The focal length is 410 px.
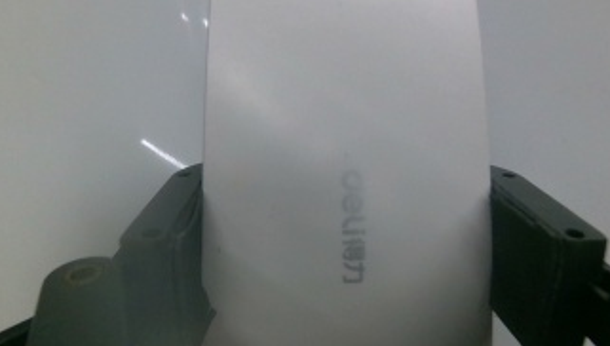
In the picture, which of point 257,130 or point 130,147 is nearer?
point 257,130

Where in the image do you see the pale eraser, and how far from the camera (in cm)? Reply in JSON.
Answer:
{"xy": [343, 173], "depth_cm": 8.3}

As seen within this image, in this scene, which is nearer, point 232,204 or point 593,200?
point 232,204

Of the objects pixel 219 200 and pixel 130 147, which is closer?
pixel 219 200

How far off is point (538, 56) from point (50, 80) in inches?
7.59

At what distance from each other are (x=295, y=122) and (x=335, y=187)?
1.5 centimetres

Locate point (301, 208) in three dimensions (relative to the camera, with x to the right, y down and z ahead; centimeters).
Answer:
(-0.1, 0.7, 8.2)

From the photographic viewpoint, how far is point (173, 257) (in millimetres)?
70

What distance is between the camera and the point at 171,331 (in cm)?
7.3

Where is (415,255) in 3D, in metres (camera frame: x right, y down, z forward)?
(0.022, 0.016, 0.083)

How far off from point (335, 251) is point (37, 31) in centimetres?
16.8

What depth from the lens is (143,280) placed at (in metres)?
0.070

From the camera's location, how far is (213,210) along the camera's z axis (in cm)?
8.3

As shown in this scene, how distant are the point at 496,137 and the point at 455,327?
90mm

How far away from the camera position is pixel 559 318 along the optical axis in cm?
7.1

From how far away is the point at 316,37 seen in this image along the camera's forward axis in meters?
0.086

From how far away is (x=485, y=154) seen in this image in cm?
8.7

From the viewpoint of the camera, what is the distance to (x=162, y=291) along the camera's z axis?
0.070 m
